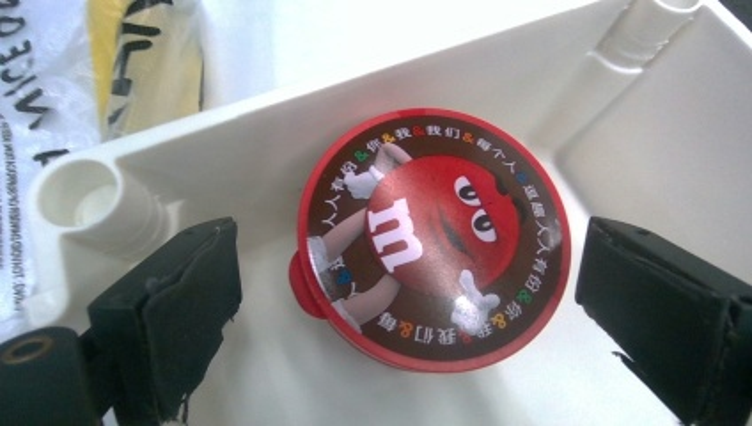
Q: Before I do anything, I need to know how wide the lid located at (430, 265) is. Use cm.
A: 6 cm
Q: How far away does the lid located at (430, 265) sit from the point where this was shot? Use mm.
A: 83 mm
